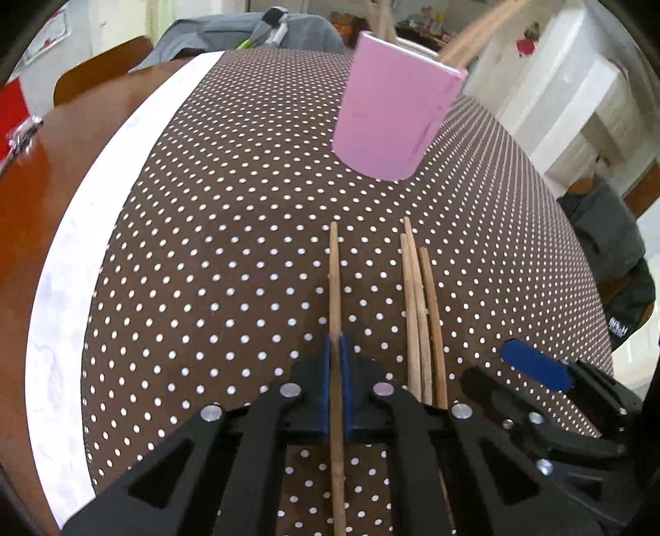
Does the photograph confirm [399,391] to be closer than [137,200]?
Yes

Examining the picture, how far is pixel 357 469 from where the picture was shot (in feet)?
0.313

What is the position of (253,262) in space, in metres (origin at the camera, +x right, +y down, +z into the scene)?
(-0.042, -0.007, 0.132)

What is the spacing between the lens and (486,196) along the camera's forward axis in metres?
0.210

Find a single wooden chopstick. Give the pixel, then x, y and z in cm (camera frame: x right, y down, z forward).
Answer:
[334, 284], at (0.1, 0.5, 13.3)

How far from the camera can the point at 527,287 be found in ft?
0.556

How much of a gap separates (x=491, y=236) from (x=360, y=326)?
0.476 feet

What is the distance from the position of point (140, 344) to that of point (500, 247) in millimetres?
260

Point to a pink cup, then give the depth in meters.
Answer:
(390, 111), 0.130 meters

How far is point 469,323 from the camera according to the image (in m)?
0.141

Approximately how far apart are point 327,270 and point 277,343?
0.156ft

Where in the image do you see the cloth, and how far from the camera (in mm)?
(215,230), 135 mm

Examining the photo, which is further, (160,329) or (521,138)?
(521,138)

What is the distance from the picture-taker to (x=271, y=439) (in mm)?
55

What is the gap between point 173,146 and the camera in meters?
0.162

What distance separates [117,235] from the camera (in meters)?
0.120

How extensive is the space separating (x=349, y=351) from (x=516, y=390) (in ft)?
0.423

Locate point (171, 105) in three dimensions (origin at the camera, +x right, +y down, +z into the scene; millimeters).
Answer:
(-179, -189, 193)

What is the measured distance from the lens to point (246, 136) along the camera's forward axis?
17.9 cm

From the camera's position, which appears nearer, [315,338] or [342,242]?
[315,338]
